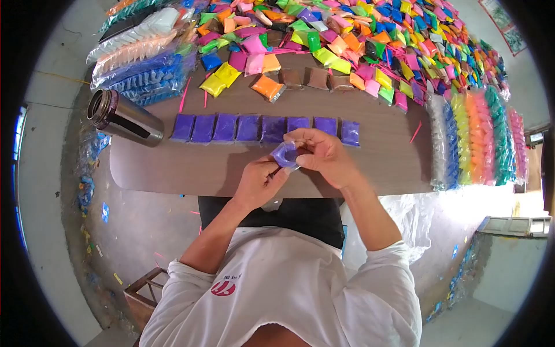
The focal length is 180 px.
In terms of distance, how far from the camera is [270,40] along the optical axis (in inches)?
15.97

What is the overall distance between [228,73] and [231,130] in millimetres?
153

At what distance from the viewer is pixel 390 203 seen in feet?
1.780

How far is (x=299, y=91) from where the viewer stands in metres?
0.404

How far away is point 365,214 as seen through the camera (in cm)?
31.3

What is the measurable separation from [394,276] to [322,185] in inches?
9.71

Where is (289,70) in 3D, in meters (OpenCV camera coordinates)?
(0.009, -0.255, 0.398)

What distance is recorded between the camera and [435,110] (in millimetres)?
374

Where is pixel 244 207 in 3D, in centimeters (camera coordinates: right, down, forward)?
(-7.9, 7.0, 32.4)

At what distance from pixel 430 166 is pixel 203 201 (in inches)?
28.19

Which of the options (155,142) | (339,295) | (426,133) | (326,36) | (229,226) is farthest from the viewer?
(426,133)

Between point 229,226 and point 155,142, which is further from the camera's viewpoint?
point 155,142

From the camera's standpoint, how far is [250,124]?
0.380 m

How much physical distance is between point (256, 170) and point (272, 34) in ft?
1.352

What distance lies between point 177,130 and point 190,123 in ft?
0.126

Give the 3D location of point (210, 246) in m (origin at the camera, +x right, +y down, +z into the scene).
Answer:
(-0.150, 0.150, 0.306)

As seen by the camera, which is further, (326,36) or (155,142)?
(326,36)

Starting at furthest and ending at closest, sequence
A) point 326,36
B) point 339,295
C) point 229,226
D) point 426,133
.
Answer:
point 426,133 > point 326,36 > point 229,226 > point 339,295

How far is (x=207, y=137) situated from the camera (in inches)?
14.72

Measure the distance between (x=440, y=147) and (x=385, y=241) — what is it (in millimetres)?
337

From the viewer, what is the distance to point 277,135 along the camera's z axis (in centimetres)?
38.6

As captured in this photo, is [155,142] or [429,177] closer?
[155,142]

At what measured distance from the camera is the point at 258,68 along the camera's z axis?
1.246 ft
